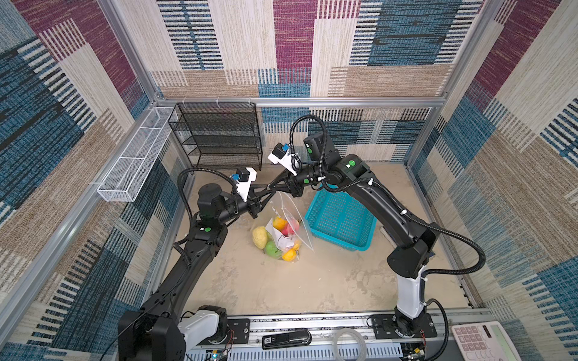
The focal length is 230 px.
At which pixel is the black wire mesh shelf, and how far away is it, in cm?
(209, 133), 110.6 cm
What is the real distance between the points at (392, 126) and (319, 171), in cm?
72.7
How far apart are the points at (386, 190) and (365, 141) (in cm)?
71.4
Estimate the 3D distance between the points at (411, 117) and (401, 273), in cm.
79.9
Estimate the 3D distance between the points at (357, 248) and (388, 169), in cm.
58.8
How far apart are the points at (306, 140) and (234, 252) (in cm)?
59.6
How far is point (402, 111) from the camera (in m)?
1.033
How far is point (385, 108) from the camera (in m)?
1.021
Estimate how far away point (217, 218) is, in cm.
58.0
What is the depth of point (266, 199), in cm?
69.7
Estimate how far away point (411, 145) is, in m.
1.183
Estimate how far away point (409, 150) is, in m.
1.205
